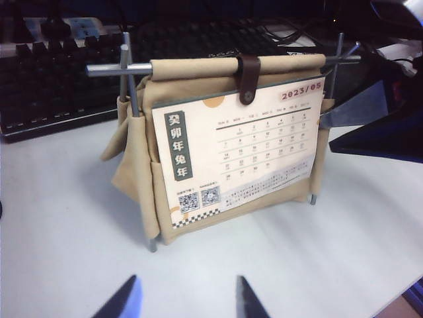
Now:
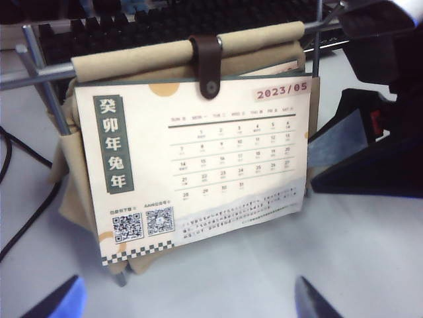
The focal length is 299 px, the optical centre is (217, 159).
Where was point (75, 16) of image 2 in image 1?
[21, 40]
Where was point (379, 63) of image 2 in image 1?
hidden
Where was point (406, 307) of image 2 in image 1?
out of view
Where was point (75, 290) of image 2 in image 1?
on the gripper
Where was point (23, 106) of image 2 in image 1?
out of view
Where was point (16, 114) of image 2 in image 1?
out of view
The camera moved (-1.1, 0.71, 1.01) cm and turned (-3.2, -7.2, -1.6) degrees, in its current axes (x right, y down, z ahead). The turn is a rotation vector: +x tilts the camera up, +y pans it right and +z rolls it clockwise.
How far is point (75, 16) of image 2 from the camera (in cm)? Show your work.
Match in image 1: (21, 40)
Lens distortion: small
Corrected for the turn = (21, 40) rotated by (3.2, 7.2, 1.6) degrees = (70, 25)
Parallax in y = 25 - 16 = 9 px, too small to triangulate
Depth ~ 41.3 cm
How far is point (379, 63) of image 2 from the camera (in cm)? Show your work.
Match in image 1: hidden, so can't triangulate
Depth ~ 48.9 cm
